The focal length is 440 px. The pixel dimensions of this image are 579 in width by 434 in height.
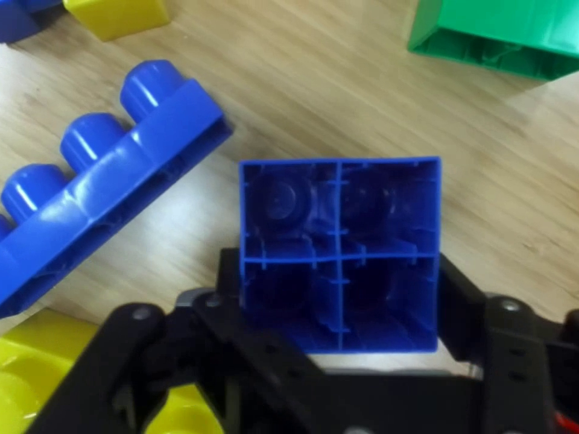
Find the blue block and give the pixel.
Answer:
(340, 208)

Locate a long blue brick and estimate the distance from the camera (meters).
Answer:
(90, 195), 0.165 meters

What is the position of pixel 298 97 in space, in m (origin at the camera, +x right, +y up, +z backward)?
(0.004, 0.052, -0.193)

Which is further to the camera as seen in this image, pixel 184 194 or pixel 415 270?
pixel 184 194

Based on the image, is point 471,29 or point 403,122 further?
point 403,122

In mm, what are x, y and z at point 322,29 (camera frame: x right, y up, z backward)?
(14, 80, -191)

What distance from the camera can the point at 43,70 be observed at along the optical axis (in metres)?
0.186

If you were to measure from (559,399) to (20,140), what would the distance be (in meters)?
0.217

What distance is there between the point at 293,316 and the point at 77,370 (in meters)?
0.082

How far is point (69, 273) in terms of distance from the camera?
0.195 meters

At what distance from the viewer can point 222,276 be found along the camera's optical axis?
0.453 feet

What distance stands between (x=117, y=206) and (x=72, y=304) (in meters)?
0.062

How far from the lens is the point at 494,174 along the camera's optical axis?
0.667ft

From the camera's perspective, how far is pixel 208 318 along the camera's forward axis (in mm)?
112

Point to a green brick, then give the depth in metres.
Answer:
(525, 33), 0.166 metres

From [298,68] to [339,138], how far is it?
35mm

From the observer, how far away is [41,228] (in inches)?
6.47

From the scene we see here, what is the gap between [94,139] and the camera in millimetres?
167

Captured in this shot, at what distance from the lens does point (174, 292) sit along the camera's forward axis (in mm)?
199

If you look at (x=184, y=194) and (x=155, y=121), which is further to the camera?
(x=184, y=194)
